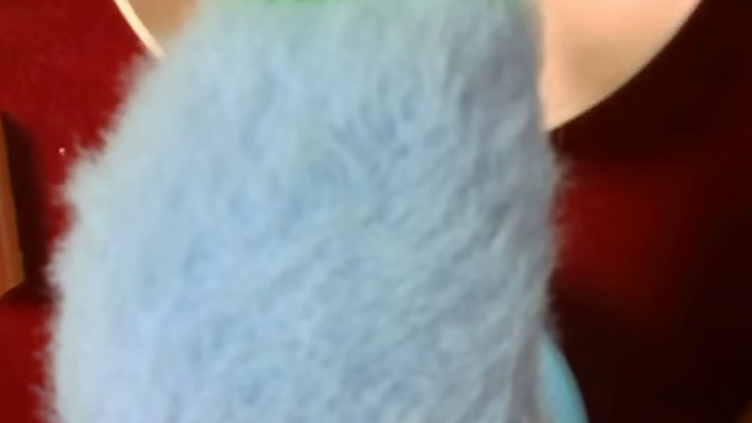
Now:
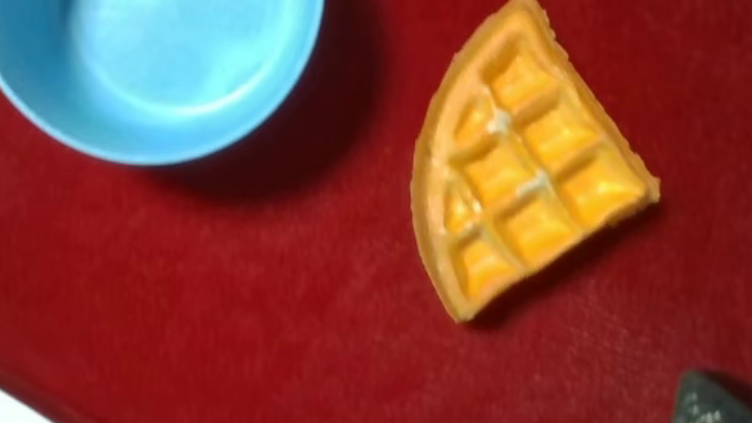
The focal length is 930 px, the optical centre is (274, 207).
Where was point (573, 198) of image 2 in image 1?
out of view
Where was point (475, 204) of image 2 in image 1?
out of view
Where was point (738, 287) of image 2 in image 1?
out of view
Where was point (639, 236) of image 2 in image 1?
out of view
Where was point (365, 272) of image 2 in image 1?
out of view
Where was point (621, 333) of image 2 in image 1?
out of view
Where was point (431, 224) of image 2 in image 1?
out of view
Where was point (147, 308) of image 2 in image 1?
out of view
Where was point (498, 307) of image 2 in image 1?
out of view
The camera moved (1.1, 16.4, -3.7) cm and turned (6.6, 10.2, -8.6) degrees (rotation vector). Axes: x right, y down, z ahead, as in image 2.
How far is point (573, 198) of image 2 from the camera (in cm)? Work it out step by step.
Match in image 1: out of view, so can't triangulate
Depth by eye ≈ 31.8 cm
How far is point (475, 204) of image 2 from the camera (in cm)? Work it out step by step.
Match in image 1: out of view, so can't triangulate
Depth by eye ≈ 31.5 cm
